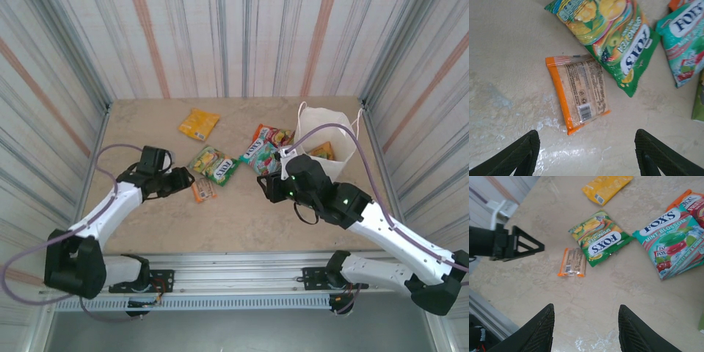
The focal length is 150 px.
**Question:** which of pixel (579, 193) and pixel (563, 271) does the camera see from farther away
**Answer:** Pixel (579, 193).

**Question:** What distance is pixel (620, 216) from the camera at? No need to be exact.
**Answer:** 45 centimeters.

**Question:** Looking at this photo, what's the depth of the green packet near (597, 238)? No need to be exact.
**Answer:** 40 centimeters.

